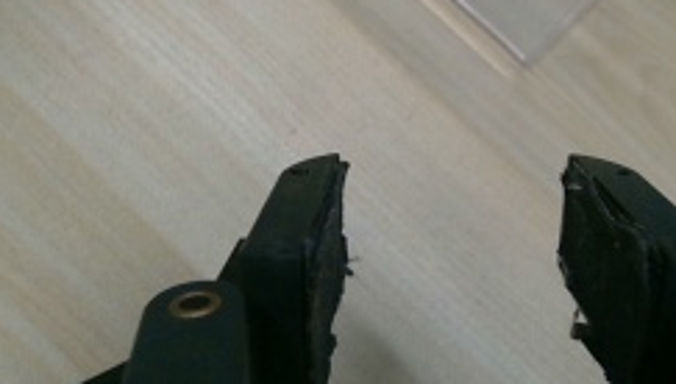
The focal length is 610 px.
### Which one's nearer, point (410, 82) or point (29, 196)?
point (29, 196)

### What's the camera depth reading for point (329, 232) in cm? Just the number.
9

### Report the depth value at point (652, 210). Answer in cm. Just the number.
8

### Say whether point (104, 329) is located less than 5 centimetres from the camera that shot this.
nope

